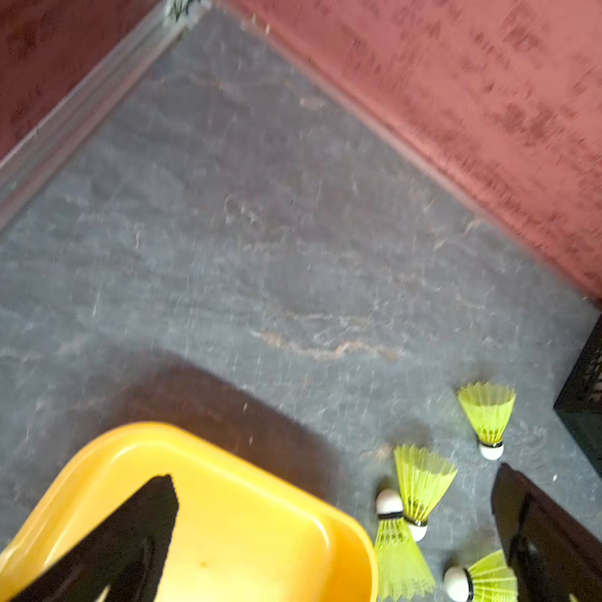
Q: lateral offset of the shuttlecock at pixel (485, 400) from the end effector's fingertips. Give it in cm. 17.5 cm to the right
Along the tool's pointing axis, how far past the tip is the shuttlecock at pixel (485, 400)? Give it in cm. 23.9 cm
